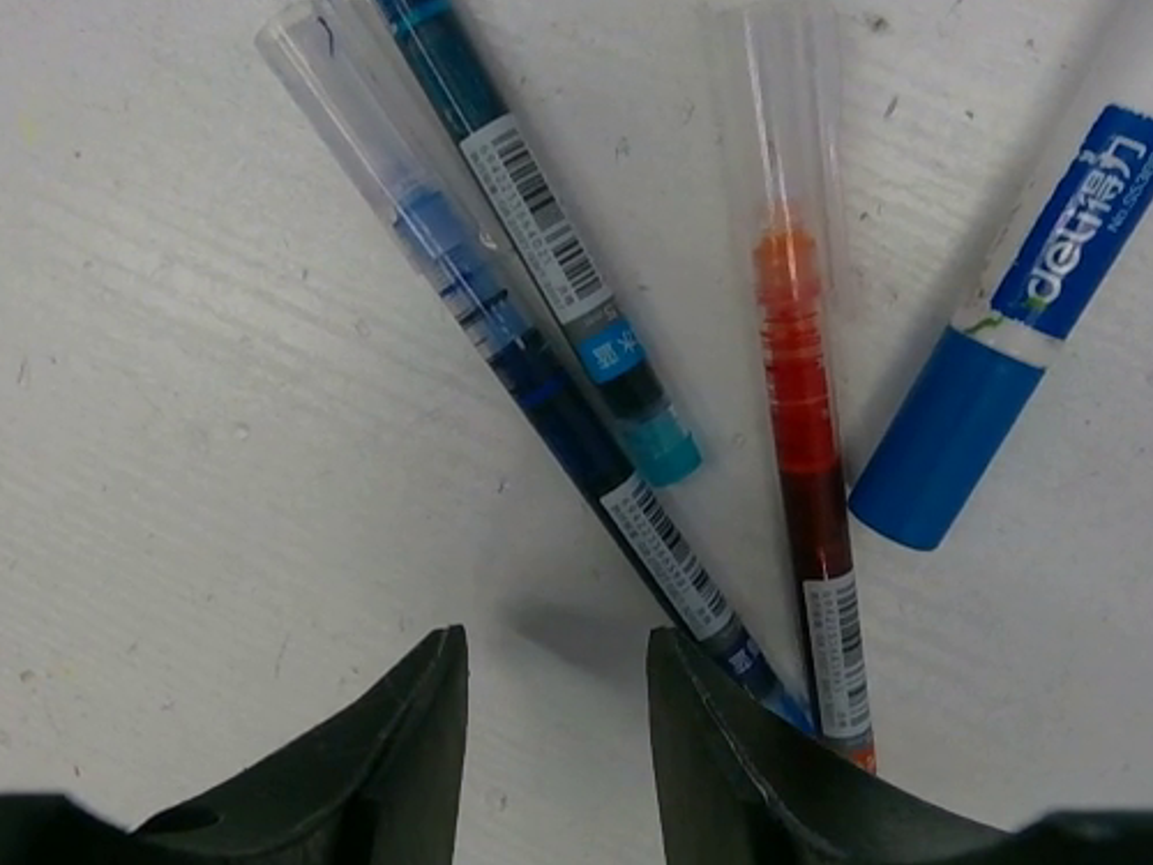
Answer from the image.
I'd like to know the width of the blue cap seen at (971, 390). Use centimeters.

1.5cm.

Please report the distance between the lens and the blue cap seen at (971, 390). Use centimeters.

13.1cm.

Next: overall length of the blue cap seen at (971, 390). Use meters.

0.032m.

